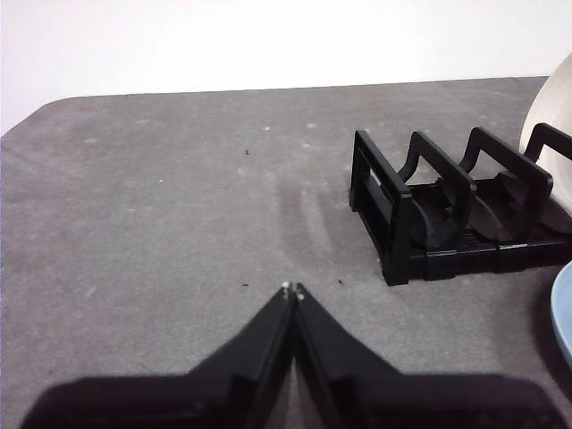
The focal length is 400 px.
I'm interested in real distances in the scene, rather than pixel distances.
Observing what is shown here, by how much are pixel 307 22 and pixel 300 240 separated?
0.513m

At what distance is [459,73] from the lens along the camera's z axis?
0.797 meters

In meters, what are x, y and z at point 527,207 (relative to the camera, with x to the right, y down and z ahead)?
(0.176, -0.005, 0.306)

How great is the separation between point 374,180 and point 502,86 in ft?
1.742

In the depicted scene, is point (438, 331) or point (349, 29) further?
point (349, 29)

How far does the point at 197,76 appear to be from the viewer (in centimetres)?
74.5

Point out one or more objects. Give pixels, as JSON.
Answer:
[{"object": "blue plate", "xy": [565, 312]}]

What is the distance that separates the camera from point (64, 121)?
623 mm

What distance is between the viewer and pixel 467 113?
63.0cm

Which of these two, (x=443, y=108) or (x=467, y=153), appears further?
(x=443, y=108)

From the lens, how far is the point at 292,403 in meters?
0.227

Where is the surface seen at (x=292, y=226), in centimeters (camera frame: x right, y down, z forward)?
(0.0, 1.1, 37.2)

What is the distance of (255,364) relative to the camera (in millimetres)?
82

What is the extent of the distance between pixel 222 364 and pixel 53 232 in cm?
34.9

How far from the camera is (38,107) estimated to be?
0.742 metres

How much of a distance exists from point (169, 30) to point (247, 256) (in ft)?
1.756

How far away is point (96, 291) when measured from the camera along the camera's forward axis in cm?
30.2

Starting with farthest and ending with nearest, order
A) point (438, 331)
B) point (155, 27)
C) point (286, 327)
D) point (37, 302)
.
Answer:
point (155, 27), point (37, 302), point (438, 331), point (286, 327)
